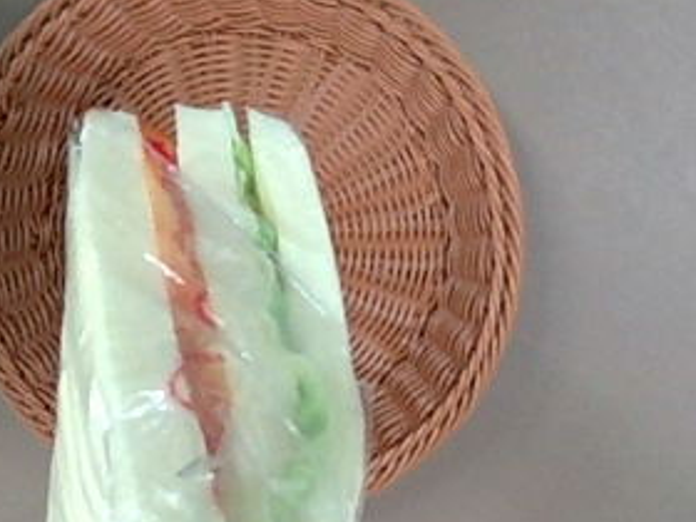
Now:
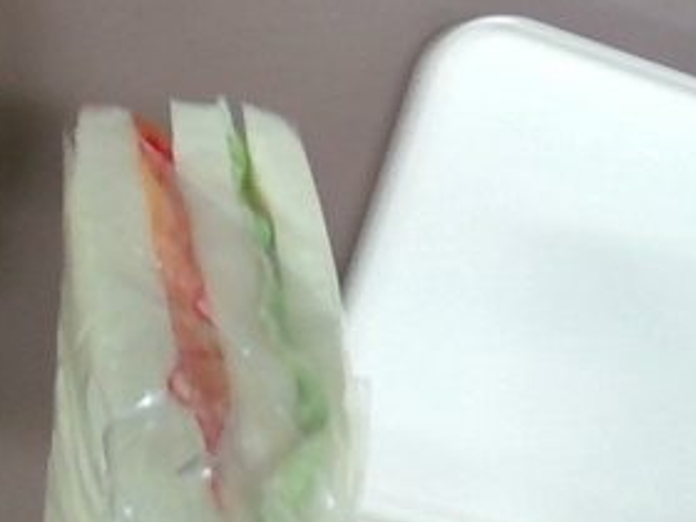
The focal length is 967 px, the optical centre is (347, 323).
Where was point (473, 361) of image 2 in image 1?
out of view
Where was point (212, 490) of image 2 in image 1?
moved
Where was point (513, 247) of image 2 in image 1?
out of view
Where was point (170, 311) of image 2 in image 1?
moved
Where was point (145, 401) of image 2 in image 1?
moved
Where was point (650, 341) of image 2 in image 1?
out of view
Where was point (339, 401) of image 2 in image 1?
moved
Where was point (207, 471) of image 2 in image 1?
moved
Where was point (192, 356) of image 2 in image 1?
moved
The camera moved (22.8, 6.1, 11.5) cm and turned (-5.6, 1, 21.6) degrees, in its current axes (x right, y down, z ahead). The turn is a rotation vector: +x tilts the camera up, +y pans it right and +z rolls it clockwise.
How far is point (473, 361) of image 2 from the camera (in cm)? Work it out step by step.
Same point in image 1: out of view, so can't triangulate
Depth by eye ≈ 48.7 cm
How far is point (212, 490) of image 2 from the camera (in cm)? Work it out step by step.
Same point in image 1: it moved, so can't triangulate
Depth by eye ≈ 13.3 cm
